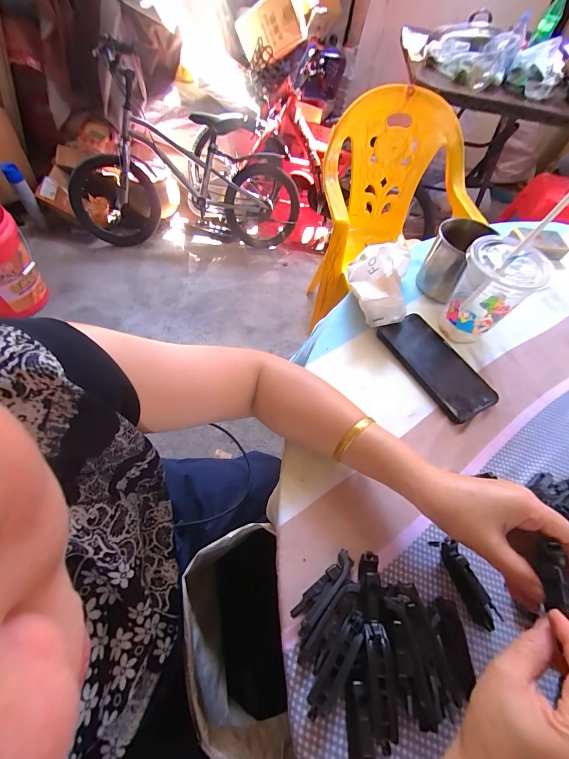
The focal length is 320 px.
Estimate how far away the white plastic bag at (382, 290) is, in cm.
45.9
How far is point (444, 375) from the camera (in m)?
0.423
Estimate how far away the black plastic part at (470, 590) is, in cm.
29.3
